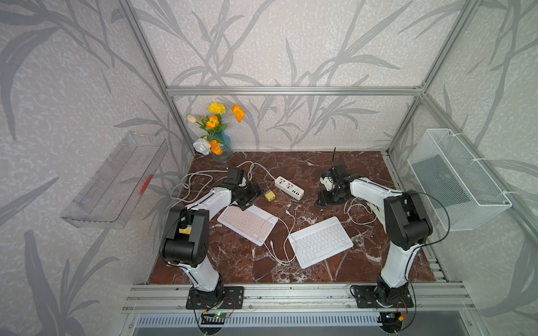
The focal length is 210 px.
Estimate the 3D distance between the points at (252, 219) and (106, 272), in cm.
52.2
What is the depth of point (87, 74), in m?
0.601
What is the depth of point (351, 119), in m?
1.115
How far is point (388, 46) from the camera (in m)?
0.843
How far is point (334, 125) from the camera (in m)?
1.152
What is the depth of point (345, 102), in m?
1.047
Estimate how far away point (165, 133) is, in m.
0.999
